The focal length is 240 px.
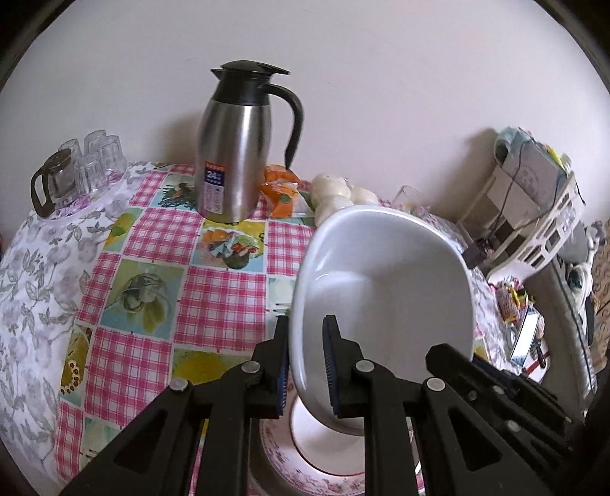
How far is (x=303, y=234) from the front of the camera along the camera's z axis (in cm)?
44.1

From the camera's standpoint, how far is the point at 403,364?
0.452 ft

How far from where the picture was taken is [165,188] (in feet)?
1.370

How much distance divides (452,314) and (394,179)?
0.586 meters

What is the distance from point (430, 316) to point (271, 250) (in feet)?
0.992

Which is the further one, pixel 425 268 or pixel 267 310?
pixel 267 310

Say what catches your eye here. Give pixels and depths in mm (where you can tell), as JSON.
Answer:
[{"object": "glass pot", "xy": [52, 182]}, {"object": "steel thermos jug", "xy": [233, 153], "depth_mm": 314}, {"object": "checked tablecloth", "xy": [212, 297], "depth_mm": 316}, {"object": "large white squarish bowl", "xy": [386, 297], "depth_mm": 161}]

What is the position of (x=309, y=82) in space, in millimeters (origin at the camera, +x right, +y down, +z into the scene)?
(12, -388, 397)

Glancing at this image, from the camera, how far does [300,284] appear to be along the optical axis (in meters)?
0.091

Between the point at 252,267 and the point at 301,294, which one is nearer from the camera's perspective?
the point at 301,294

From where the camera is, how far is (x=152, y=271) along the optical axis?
0.305 meters

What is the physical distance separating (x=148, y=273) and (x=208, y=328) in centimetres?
13.1

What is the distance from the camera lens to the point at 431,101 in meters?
0.430

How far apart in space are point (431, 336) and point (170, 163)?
621 mm

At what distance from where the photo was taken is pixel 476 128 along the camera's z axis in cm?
47.5

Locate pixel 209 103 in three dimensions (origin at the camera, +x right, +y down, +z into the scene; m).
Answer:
(-0.139, -0.235, 0.267)

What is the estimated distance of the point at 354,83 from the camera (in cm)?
40.2

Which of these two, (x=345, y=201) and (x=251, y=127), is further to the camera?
(x=345, y=201)
